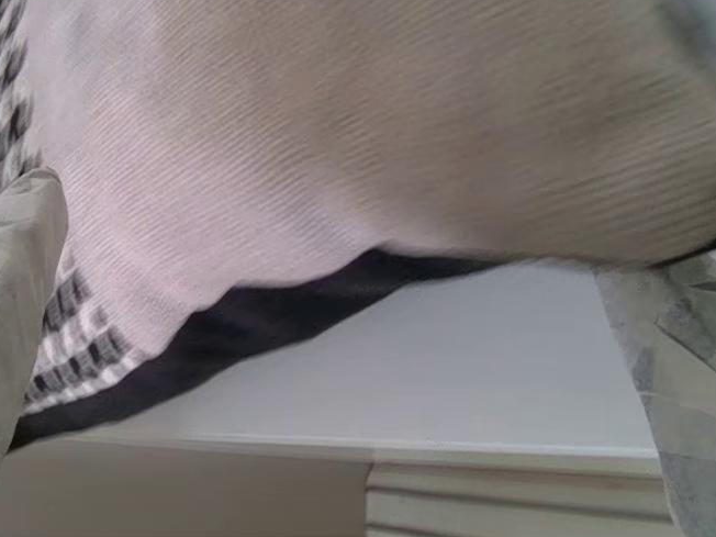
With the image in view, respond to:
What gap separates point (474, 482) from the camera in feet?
2.379

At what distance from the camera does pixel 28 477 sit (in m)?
0.566

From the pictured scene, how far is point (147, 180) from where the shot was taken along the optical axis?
15.9 centimetres

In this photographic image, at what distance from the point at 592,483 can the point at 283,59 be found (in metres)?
0.607

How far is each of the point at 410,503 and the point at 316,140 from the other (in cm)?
70.6

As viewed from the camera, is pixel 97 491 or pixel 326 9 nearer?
pixel 326 9

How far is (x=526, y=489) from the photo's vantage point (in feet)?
2.255

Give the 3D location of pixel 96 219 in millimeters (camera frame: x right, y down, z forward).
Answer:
(-68, -13, 176)

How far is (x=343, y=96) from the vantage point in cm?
12.1

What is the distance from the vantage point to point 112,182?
16.7 centimetres

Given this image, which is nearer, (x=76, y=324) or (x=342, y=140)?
(x=342, y=140)

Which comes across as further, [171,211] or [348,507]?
[348,507]

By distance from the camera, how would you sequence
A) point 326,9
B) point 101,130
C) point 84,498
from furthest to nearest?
point 84,498, point 101,130, point 326,9

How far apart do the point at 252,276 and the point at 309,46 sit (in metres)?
0.049

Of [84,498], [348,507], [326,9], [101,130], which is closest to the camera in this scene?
[326,9]

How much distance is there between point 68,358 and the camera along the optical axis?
220 millimetres

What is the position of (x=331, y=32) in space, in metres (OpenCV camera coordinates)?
(-0.005, -0.040, 0.120)

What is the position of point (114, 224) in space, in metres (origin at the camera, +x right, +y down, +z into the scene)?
(-0.061, -0.011, 0.171)

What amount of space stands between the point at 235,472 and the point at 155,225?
605mm

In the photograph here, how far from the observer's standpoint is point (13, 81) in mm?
218

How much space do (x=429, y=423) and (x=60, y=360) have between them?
121 mm

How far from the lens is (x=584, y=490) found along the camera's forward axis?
65.0cm
